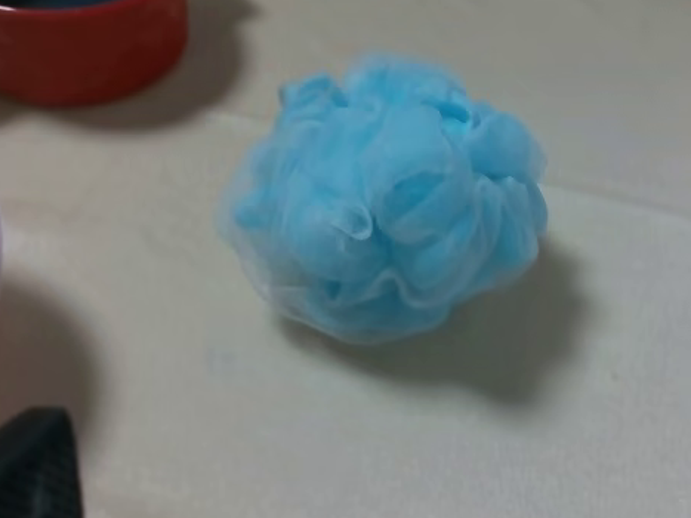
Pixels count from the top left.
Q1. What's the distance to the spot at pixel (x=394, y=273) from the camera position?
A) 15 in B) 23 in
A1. A

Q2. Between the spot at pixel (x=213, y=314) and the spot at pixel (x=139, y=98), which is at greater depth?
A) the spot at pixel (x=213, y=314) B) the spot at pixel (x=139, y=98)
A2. B

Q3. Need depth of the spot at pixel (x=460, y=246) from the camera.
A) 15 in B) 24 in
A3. A

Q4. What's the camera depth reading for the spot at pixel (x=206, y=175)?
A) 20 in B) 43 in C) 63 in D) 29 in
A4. A

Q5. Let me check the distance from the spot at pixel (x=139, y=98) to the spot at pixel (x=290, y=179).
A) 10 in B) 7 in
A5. B

